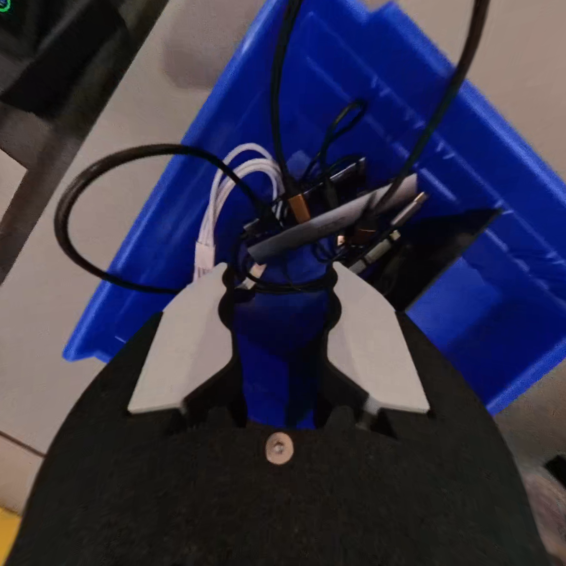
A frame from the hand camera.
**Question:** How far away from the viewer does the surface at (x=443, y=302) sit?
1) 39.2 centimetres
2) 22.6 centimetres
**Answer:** 2

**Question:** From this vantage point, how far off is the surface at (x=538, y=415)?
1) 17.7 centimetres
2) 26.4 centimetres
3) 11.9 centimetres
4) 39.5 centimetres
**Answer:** 2

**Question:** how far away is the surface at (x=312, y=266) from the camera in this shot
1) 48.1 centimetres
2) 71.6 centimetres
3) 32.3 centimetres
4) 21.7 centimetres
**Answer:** 4

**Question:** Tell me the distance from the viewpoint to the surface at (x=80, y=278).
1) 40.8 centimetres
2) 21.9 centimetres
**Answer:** 2

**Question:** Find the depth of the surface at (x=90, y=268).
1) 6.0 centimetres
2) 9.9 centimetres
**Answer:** 2

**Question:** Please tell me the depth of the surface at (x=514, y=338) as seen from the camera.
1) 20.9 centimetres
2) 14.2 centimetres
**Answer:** 1

